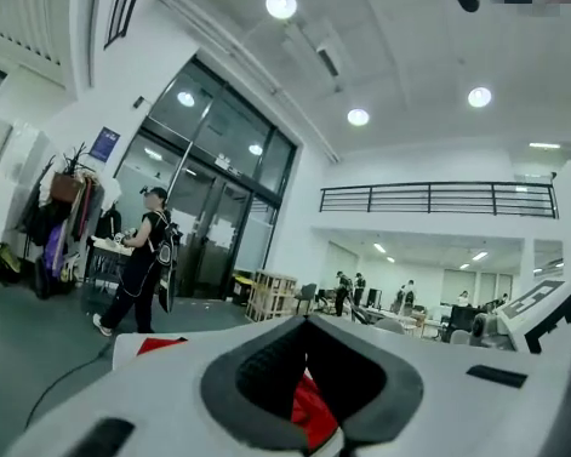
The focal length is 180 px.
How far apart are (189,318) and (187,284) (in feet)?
2.987

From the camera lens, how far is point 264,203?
4583 millimetres

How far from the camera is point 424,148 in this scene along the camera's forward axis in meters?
3.919

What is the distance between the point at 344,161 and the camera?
5529mm

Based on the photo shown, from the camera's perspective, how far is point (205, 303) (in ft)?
10.430

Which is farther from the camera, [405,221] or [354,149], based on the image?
[354,149]

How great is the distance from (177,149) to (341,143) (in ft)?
14.730

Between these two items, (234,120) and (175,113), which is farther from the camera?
(234,120)

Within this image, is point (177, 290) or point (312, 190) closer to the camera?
point (177, 290)

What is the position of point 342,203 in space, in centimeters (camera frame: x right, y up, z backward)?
(163.9, 74.1, -510.0)

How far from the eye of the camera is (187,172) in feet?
10.144

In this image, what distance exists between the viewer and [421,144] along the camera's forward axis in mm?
4018

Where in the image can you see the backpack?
[312, 410]

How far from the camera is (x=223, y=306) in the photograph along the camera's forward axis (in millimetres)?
3356

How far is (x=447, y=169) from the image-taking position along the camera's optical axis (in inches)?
133.07

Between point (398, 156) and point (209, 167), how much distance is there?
479.4 centimetres

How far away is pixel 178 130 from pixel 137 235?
246.8 cm

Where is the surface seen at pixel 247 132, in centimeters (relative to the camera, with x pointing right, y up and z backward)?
(-91.7, 226.2, -404.9)
